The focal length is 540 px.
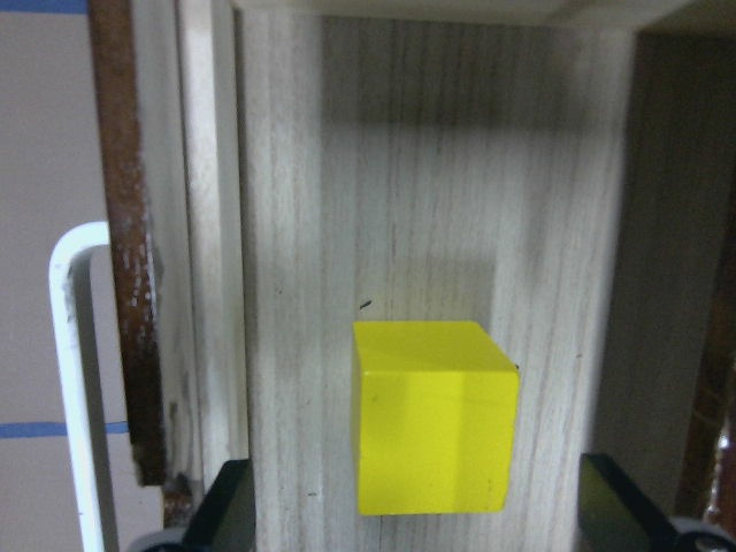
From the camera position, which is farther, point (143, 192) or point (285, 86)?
point (285, 86)

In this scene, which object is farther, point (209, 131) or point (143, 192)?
point (209, 131)

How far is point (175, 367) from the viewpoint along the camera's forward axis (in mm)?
144

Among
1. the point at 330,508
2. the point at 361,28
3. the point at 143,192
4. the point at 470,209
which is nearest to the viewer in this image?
the point at 143,192

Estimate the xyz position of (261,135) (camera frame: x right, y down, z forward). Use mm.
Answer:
(-39, -47, 183)

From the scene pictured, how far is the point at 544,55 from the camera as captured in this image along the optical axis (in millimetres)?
186

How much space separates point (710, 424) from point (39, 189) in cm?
33.6

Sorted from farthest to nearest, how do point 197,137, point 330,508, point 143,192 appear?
point 330,508, point 197,137, point 143,192

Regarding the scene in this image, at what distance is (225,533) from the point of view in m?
0.12

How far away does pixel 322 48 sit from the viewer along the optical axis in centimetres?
17.7

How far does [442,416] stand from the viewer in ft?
0.55

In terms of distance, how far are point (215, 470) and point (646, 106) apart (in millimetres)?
196

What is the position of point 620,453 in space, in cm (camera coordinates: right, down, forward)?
(10.7, 7.9, 23.7)

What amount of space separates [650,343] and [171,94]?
0.20 metres

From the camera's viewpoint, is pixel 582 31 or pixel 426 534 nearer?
pixel 582 31

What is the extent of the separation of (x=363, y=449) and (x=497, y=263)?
0.09 m

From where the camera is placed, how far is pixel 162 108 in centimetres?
13.2

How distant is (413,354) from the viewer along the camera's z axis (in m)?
0.18

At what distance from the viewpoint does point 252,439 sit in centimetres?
21.5

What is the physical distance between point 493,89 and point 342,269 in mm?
84

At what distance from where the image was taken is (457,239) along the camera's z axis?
20.1cm

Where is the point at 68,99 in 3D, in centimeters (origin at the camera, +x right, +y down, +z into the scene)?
(-16.9, -9.6, 29.3)

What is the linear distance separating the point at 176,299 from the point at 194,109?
51 mm
